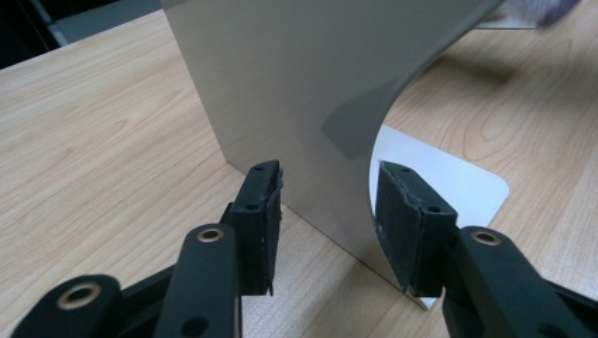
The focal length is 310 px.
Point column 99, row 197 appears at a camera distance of 18.3 cm.
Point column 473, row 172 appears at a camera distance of 16.3 cm.
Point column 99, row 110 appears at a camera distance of 25.7 cm.
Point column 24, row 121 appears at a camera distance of 25.8 cm.
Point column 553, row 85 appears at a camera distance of 20.8 cm.
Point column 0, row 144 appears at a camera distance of 23.8 cm.
